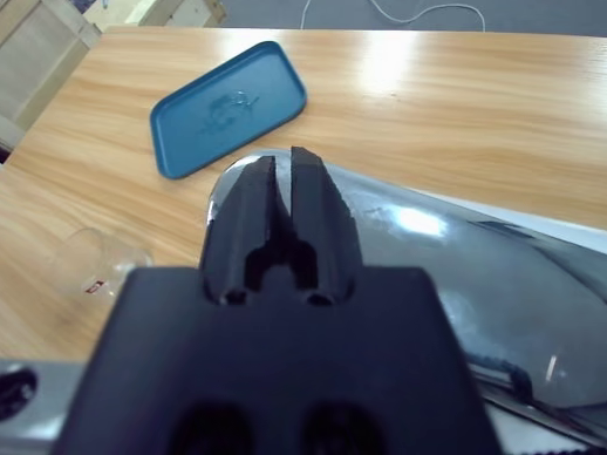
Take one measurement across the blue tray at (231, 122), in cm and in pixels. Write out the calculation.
Physical size ≈ 24.0 cm
Edge pixels: (153, 151), (295, 70)
Apparent size = √((295 - 153)² + (151 - 70)²) = 163 px
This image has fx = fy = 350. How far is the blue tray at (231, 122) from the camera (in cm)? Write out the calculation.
Distance from the camera = focal length · physical size / apparent size = 350 · 24.0 / 163 = 51.5 cm
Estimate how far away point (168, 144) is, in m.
0.527
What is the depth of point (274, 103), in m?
0.486
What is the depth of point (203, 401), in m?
0.042
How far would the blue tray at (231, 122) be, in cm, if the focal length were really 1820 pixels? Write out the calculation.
Distance from the camera = focal length · physical size / apparent size = 1820 · 24.0 / 163 = 268.0 cm
